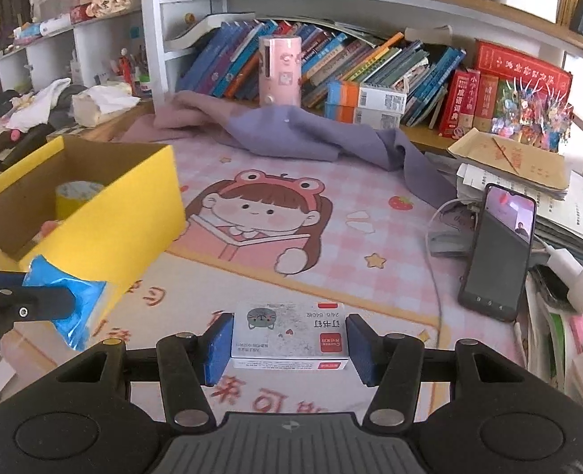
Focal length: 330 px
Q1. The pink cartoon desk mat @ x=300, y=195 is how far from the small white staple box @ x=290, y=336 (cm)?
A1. 36.3cm

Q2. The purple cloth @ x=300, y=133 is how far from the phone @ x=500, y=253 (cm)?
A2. 37.6cm

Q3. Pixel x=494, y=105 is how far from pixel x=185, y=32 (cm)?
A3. 68.3cm

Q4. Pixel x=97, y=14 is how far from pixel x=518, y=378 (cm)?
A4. 95.5cm

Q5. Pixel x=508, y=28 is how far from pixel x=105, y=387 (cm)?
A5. 74.7cm

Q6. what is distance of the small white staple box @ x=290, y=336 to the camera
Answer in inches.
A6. 5.2in

